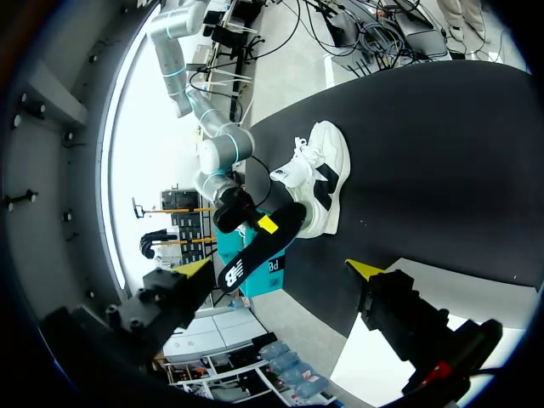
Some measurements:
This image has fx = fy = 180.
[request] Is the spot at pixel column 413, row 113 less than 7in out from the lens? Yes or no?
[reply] No
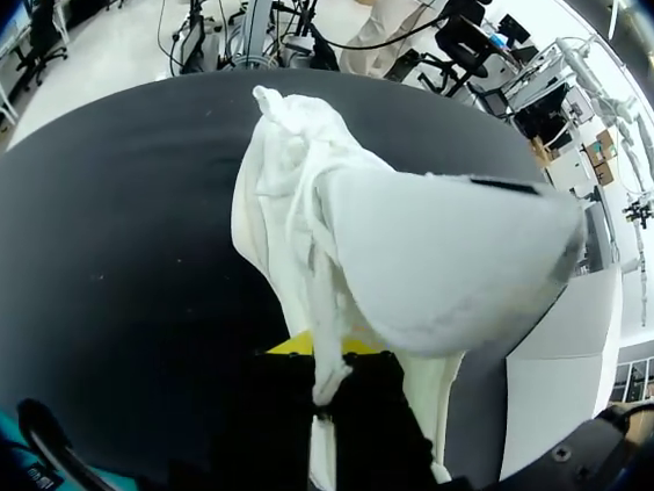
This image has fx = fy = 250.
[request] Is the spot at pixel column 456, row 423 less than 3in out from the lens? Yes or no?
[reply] No
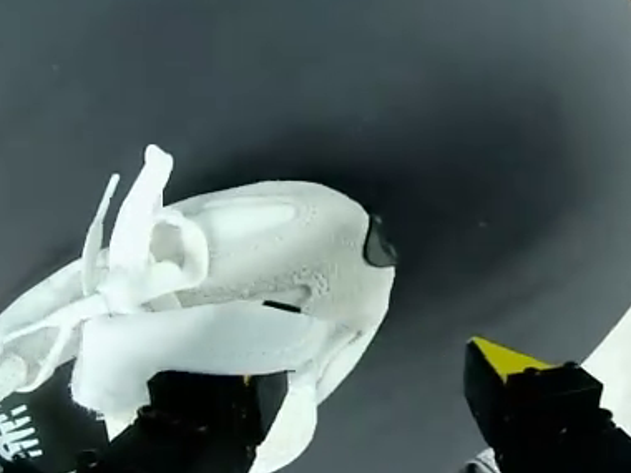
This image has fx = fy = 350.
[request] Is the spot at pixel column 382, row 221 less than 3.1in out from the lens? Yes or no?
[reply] No
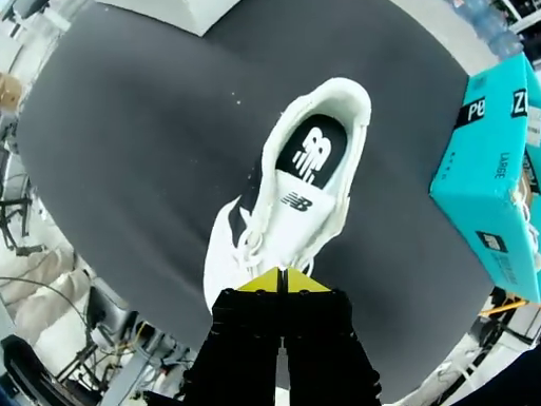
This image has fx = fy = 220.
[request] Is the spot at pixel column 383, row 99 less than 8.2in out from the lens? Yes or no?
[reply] No
